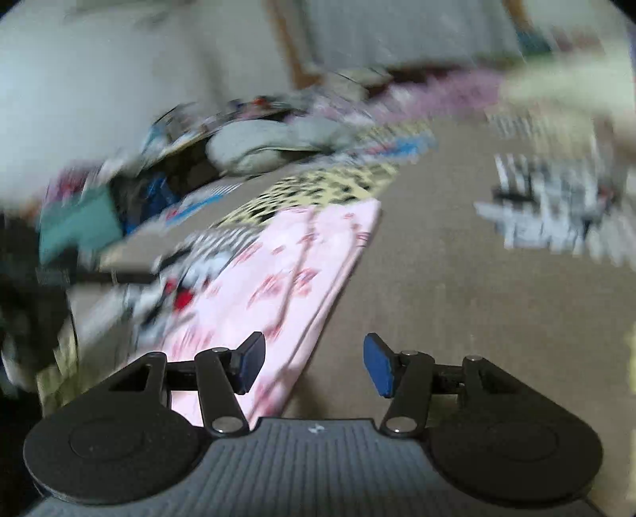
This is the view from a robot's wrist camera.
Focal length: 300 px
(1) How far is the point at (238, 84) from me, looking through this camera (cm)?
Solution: approx. 191.1 cm
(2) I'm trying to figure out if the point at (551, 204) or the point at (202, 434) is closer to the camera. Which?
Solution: the point at (202, 434)
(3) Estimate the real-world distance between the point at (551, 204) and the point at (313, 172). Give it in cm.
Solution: approx. 49.3 cm
